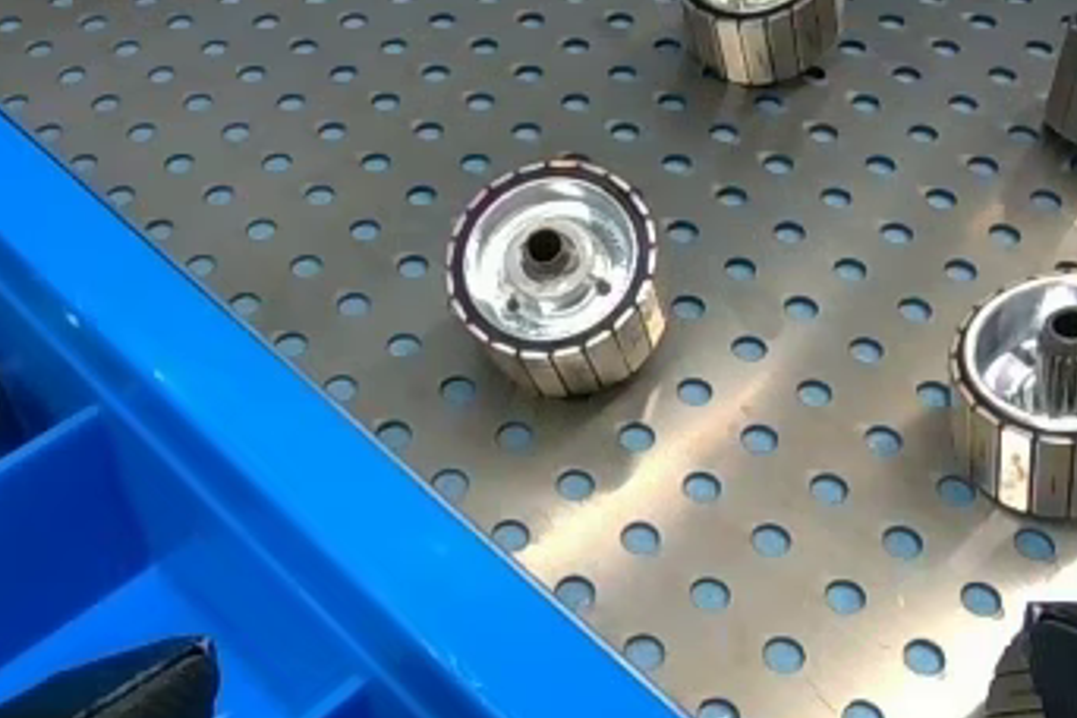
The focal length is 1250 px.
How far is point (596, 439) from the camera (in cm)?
22.5
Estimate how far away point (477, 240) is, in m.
0.238
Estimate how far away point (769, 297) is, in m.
0.247
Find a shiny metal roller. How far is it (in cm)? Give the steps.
Location: (1072, 370)
Edges: (1073, 272), (1073, 518)
Size in pixels = 518 - 272 = 246 px
True size ≈ 4.2 cm
Distance = focal length * true size / size in pixels = 1250 * 4.2 / 246 = 21.3 cm
